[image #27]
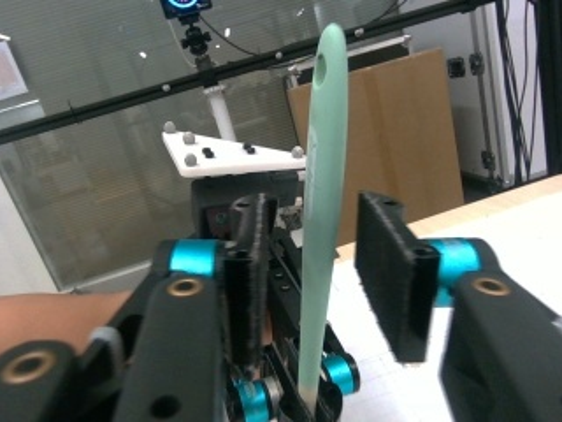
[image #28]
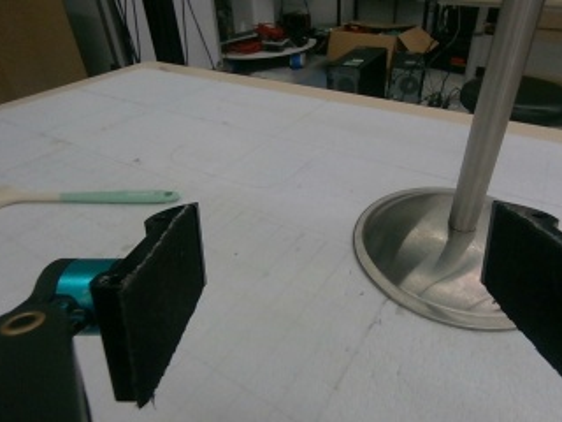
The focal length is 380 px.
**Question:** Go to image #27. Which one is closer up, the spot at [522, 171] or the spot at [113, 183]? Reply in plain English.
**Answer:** The nearer one is the spot at [522, 171].

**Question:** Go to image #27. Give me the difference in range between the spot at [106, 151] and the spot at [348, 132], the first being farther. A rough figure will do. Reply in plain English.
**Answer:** 0.4 m.

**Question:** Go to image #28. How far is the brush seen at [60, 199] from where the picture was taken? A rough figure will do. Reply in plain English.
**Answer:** 0.4 m.

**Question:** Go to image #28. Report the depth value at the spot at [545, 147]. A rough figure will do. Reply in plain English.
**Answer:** It's roughly 0.4 m from the lens.

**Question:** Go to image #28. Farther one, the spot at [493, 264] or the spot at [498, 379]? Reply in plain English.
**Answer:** the spot at [498, 379]

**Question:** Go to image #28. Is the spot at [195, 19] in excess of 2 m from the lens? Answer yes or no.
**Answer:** yes

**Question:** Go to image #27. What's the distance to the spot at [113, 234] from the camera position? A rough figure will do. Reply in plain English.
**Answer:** Roughly 2.5 m.

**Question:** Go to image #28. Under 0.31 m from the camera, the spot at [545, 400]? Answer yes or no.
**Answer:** yes

